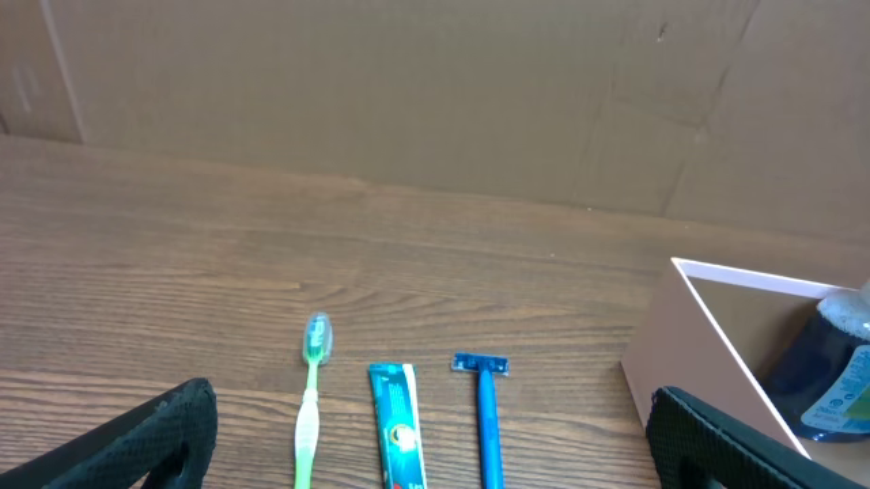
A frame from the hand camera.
The gap from the gripper tips to the toothpaste tube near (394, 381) is around 22 cm.
